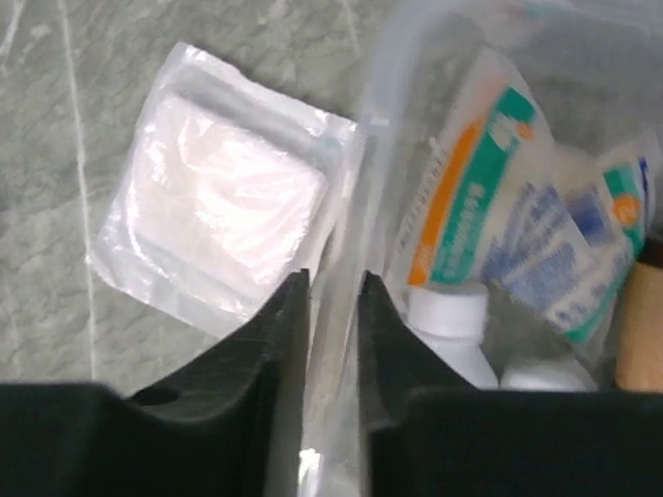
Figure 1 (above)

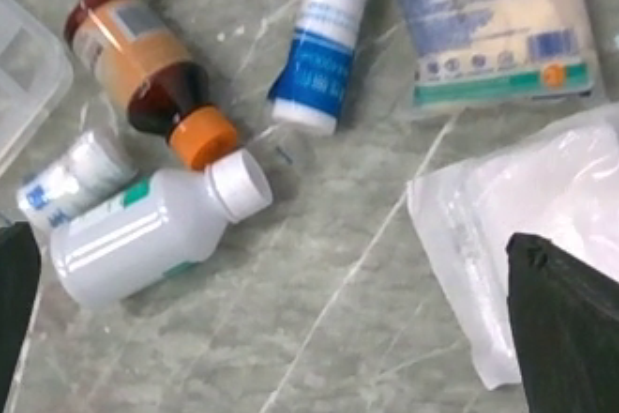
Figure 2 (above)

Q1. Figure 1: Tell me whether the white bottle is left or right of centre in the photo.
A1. right

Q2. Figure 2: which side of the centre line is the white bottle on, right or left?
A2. left

